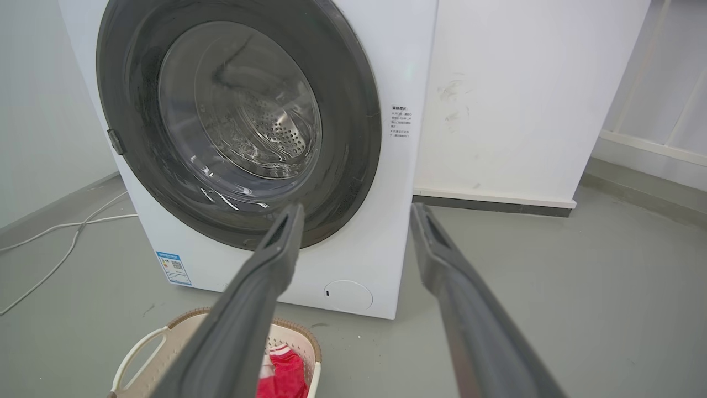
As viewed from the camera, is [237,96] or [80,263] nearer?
[237,96]

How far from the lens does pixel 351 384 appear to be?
55.4 centimetres

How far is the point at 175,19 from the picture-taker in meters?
0.391

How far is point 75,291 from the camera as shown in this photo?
2.459 ft

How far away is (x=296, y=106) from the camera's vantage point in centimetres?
47.8

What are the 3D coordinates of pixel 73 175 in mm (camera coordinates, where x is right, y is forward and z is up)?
(-1130, 1079, 85)

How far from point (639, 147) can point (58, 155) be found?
8.220 ft

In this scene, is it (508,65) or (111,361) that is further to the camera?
(508,65)

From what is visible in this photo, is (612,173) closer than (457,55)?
No

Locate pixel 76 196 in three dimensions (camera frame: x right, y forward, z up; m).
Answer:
(-1.142, 1.102, -0.001)

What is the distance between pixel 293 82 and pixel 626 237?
1.259m

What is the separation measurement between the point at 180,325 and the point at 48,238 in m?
0.901

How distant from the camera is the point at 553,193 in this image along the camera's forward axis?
1033 mm

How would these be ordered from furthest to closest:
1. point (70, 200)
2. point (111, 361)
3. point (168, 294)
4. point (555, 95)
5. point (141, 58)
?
point (70, 200)
point (555, 95)
point (168, 294)
point (111, 361)
point (141, 58)

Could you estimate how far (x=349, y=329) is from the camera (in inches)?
26.01

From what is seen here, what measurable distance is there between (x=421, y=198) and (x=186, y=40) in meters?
0.899

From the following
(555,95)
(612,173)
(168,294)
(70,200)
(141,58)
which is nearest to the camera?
(141,58)

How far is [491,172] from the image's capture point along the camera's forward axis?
1.029 m

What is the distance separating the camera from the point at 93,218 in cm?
106.6

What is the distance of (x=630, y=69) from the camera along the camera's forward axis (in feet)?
3.741

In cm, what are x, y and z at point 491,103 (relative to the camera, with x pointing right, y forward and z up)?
(48.1, 91.7, 31.7)

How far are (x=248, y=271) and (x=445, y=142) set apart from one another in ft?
3.364

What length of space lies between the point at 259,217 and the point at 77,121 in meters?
1.133
